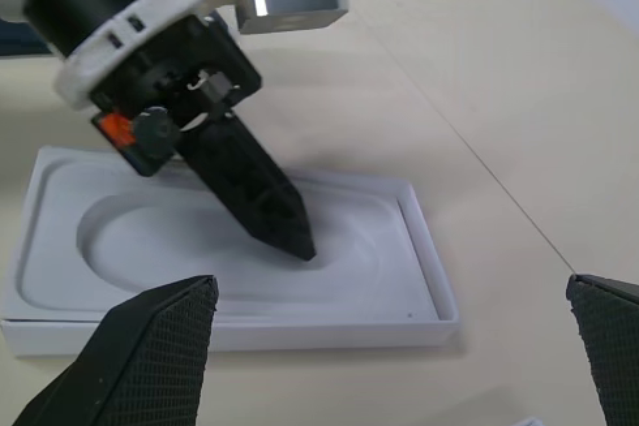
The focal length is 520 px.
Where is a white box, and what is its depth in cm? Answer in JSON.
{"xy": [110, 232], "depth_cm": 22.6}
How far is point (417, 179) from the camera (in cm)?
31.2
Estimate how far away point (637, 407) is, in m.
0.078
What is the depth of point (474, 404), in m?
0.219
